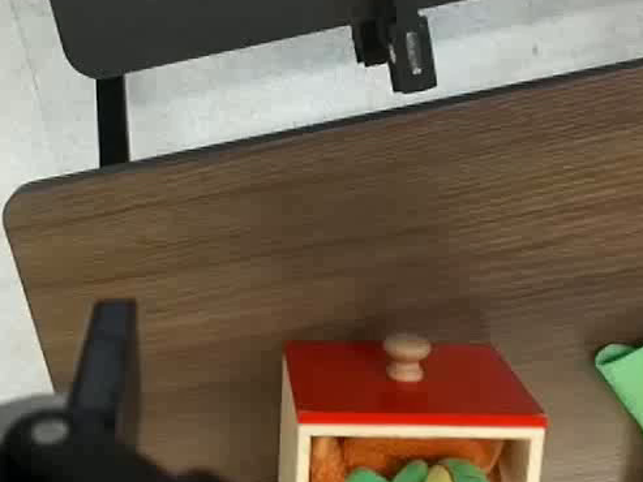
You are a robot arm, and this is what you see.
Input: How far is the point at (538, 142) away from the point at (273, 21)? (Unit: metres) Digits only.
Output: 0.151
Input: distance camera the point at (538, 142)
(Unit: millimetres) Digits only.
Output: 508
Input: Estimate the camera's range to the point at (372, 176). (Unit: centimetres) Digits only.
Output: 50.9
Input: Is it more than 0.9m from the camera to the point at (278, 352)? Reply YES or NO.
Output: NO
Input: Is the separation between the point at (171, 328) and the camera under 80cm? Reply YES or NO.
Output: YES
